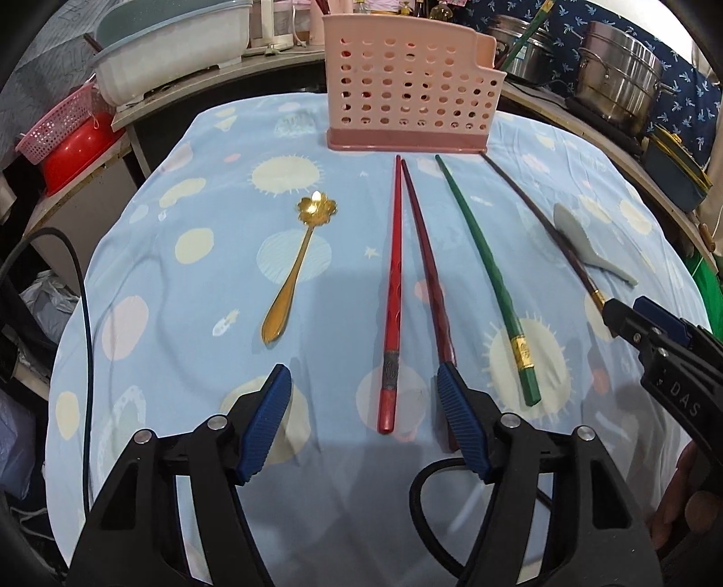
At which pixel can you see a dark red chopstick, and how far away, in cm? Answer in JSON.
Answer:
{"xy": [427, 267], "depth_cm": 16.9}

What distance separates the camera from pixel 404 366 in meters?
0.13

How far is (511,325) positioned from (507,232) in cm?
8.7

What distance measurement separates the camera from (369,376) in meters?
0.13

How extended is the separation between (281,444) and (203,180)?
0.805ft

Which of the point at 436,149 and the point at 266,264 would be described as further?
the point at 436,149

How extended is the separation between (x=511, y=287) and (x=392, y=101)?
19.8 cm

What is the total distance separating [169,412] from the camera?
4.26 inches

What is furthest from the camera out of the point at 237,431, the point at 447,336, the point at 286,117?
the point at 286,117

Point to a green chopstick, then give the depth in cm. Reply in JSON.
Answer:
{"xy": [499, 287], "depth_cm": 15.9}

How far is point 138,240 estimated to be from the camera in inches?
6.90

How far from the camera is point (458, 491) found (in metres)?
0.10

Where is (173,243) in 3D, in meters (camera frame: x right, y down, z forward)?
(-0.143, -0.038, 0.175)

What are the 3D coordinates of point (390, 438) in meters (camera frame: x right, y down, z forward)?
(0.013, 0.065, 0.113)

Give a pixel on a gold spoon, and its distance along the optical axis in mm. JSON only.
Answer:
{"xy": [296, 267], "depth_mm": 167}

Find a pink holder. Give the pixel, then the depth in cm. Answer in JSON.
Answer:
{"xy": [409, 81], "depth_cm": 19.9}

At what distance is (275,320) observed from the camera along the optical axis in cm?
14.2

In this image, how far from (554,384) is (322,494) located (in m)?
0.13

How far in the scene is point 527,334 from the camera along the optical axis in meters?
0.14

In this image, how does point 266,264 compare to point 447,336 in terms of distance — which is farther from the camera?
point 266,264

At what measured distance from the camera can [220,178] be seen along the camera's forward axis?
0.736 feet

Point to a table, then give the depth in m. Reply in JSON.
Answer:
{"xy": [190, 190], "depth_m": 0.215}

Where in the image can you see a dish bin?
(172, 50)
